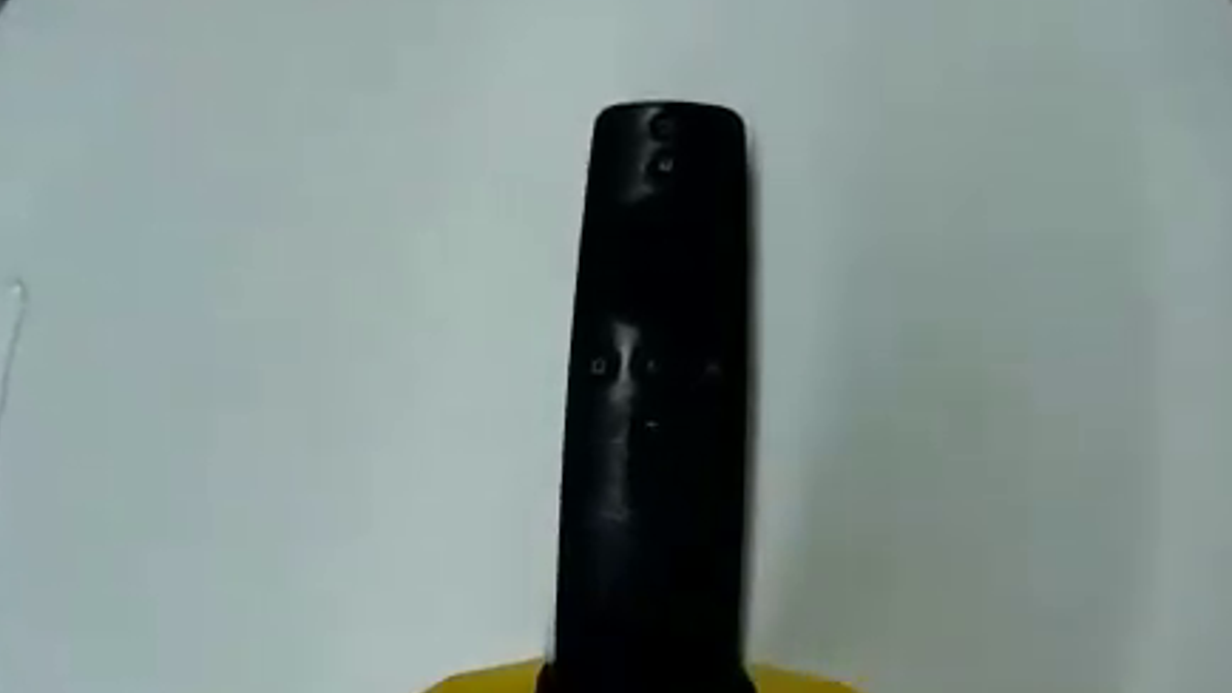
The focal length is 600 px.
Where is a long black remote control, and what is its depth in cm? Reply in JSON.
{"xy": [645, 671], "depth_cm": 10.8}
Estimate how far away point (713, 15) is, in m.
0.17
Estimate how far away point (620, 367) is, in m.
0.12
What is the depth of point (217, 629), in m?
0.13
